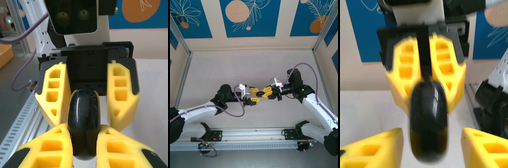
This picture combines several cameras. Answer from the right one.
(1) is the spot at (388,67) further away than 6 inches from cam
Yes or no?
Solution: No
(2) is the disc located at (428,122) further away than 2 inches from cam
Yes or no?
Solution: Yes
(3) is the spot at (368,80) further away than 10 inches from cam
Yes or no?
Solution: Yes
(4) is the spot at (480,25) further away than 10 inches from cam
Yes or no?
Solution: Yes
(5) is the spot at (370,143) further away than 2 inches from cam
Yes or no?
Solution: Yes
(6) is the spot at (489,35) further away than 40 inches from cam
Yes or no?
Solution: No
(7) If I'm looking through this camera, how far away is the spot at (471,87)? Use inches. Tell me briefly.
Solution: Roughly 25.8 inches from the viewpoint.
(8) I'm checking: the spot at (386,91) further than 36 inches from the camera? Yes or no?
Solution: No
